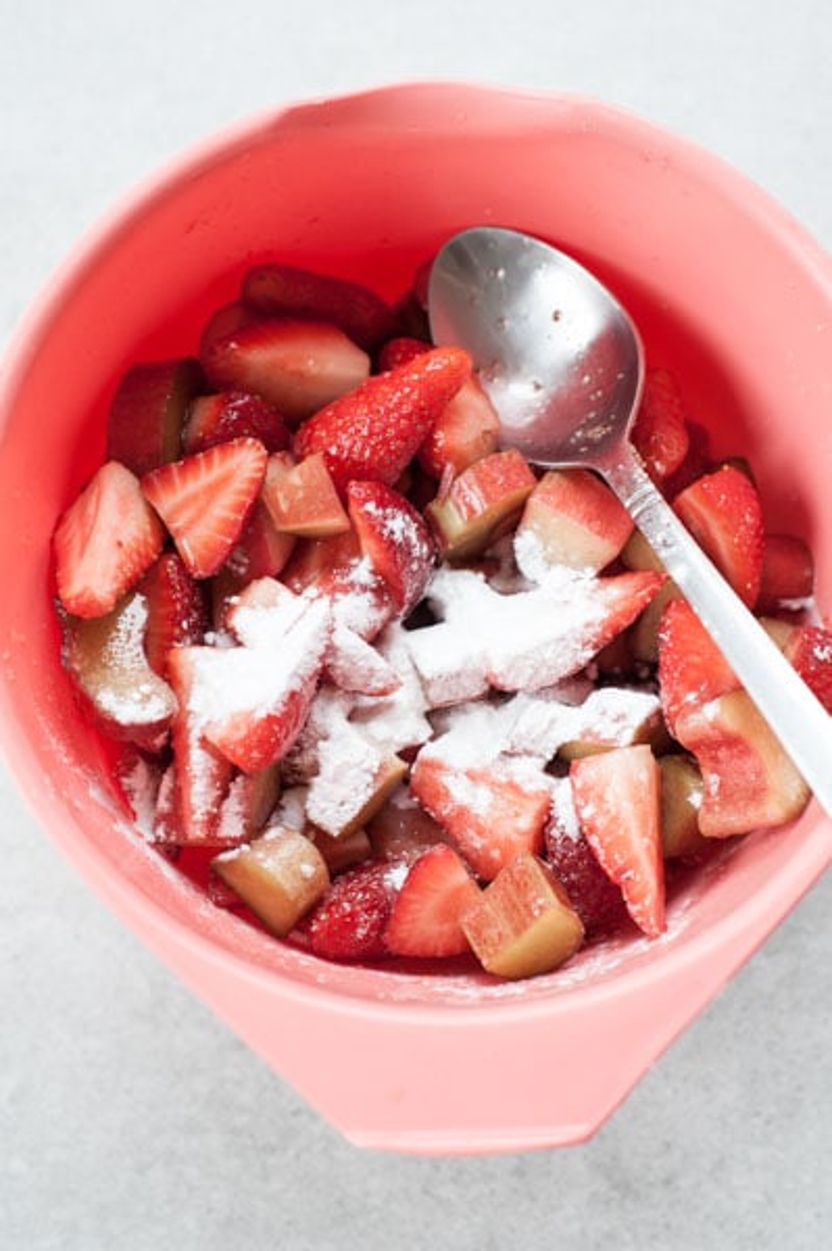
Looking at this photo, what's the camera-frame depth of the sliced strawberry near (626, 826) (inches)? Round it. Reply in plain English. Depth: 17 in.
